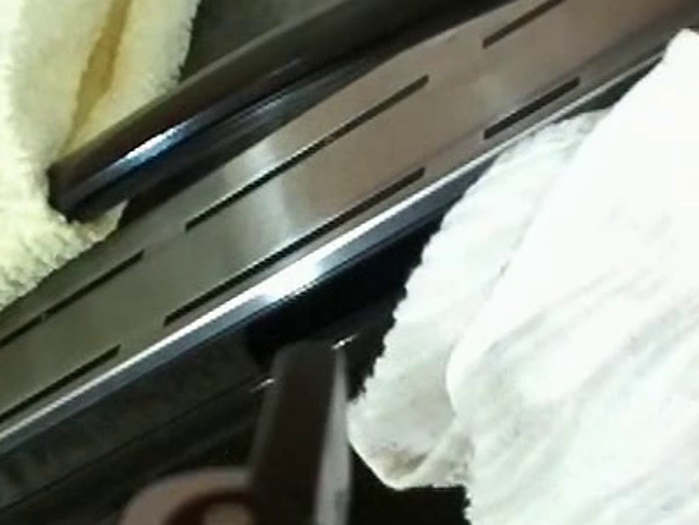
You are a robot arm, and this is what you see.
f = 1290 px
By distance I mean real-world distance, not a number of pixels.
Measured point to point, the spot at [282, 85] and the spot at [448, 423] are 12.8 centimeters apart.
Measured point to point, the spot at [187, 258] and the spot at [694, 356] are 23.1 centimeters apart.
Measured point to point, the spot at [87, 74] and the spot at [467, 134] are 21.9 centimeters apart.
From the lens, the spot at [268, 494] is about 12.5 centimeters away.
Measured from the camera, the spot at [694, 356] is 32.6 centimeters away.
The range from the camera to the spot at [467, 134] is 43.5 centimeters.
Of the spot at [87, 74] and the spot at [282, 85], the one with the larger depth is the spot at [87, 74].
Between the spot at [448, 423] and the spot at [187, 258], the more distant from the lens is the spot at [187, 258].
